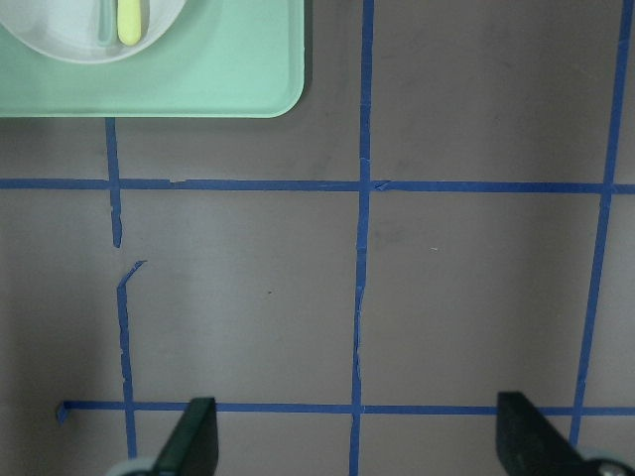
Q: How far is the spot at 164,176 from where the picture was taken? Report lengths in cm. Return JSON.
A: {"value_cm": 44.7}
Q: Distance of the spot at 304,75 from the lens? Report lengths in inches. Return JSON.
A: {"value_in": 16.8}
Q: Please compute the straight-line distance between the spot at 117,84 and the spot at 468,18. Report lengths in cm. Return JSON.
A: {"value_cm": 32.9}
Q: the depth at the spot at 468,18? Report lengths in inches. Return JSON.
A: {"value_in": 16.4}
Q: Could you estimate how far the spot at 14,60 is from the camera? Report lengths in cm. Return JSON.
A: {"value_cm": 42.6}
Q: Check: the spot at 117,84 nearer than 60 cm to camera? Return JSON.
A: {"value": true}
